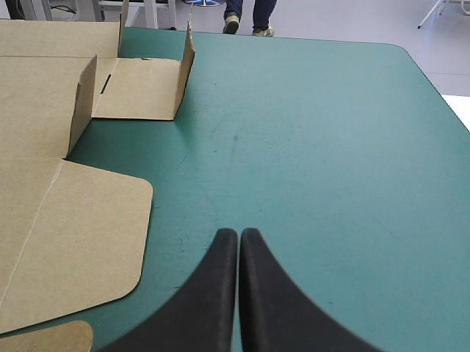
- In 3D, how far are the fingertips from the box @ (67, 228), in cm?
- About 26cm.
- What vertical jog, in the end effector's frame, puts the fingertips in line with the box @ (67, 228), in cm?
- 10cm down.
